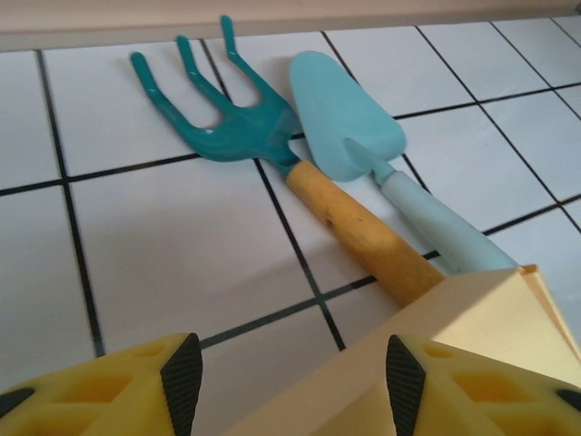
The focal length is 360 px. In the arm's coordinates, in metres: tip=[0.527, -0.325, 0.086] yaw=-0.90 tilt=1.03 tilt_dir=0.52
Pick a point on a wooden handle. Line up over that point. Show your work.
Wooden handle: pixel (400, 270)
Spot straight below the gripper: (252, 385)
Offset right in the picture ≈ 0.066 m
Offset up in the picture ≈ 0.050 m
Picture right, in the arm's axes = (cos(yaw), sin(yaw)) = (cos(-0.90), sin(-0.90)) = (0.622, -0.783)
Picture up, in the arm's axes = (-sin(yaw), cos(yaw)) = (0.783, 0.622)
Move = offset right * picture right + offset up * picture up = 0.066 * (0.622, -0.783) + 0.050 * (0.783, 0.622) = (0.080, -0.021) m
New position = tip + move = (0.527, -0.325) + (0.080, -0.021) = (0.607, -0.346) m
Distance to move = sqrt(0.080^2 + (-0.021)^2) = 0.083 m
Lined up already (within 0.02 m)? 0.083 >= 0.02, so no
